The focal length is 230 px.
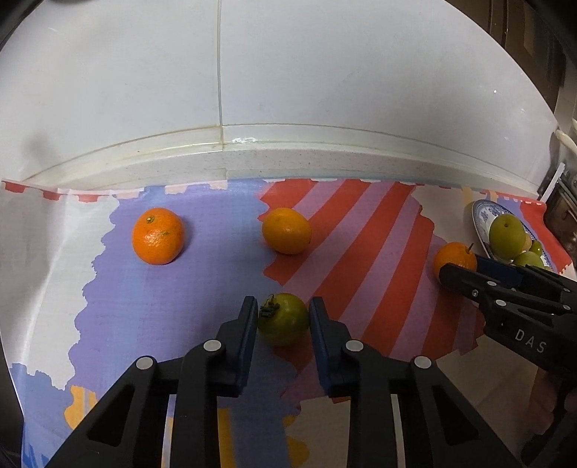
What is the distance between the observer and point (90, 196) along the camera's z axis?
0.17m

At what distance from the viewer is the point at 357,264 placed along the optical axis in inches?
6.50

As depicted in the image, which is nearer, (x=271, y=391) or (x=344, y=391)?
(x=344, y=391)

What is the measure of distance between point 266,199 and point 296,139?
0.06m

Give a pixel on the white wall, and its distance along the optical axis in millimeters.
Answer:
(286, 67), 153 millimeters

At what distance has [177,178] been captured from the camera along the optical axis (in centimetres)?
19.5

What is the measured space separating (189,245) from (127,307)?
0.07 metres

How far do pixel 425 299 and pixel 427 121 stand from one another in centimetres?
19.1

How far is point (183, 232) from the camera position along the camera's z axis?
0.15 metres

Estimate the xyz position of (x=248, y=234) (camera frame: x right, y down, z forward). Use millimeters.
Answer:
(-31, 0, 175)

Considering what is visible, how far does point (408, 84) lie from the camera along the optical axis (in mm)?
167

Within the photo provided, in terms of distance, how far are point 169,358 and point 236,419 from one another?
52 mm

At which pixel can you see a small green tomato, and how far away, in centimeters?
[284,320], 10.7 centimeters

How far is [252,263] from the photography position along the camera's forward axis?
0.518 feet

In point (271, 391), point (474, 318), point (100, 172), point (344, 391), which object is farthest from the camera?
point (100, 172)

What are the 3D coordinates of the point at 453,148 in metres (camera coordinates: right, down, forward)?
(0.217, -0.115, 0.228)

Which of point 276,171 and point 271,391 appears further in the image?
point 276,171

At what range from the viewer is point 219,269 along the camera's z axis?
15.2 centimetres

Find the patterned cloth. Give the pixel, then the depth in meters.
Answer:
(155, 309), 0.125 meters

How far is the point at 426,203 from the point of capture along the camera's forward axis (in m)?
0.23
